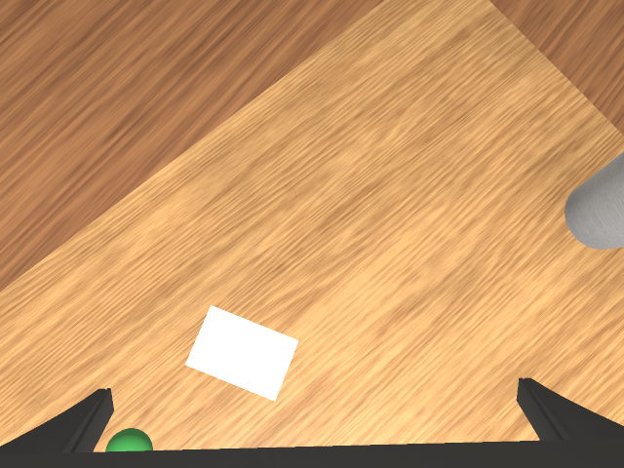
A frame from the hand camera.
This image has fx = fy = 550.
Q: From the fingertips, how far forward (along the gripper axis) is pixel x=332, y=20?
A: about 11.9 in
Q: What's the distance between the gripper's fingertips and the block?
A: about 6.2 in
Q: Robot, is pixel x=407, y=109 under 6.6 in from your finger tips? True or false?
A: false
Q: How does the arm need to move the fingertips, in the gripper frame, to reach the ball?
A: 3.9 in left, then 4.9 in down, then 5.3 in forward
Q: Fingertips to pixel x=54, y=42, what's the distance?
A: about 13.5 in
Q: How far should the fingers shift up or down, in the wrist frame, to be in line with pixel x=332, y=20?
A: 4.0 in up
Q: How far is pixel x=332, y=20 laterally from where the fingertips are?
A: 0.7 in right
